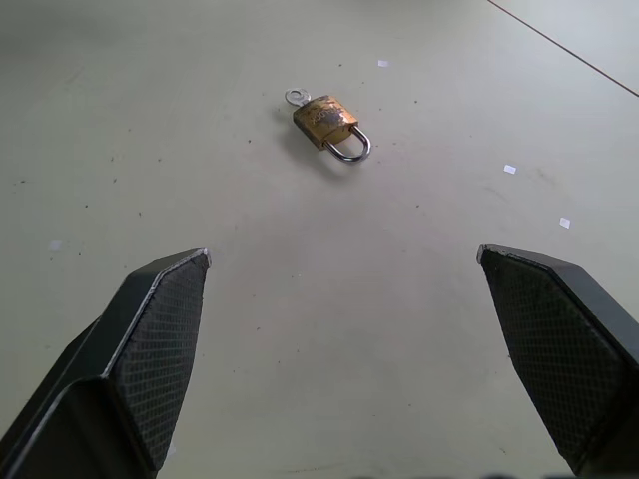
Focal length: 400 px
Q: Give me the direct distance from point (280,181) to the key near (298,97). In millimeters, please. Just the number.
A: 57
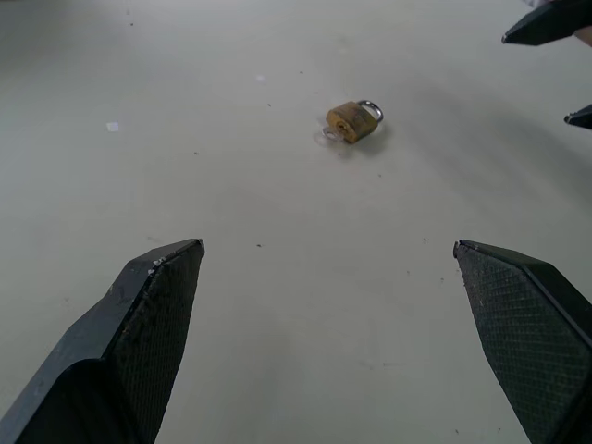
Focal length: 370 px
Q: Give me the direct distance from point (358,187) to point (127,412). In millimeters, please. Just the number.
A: 157
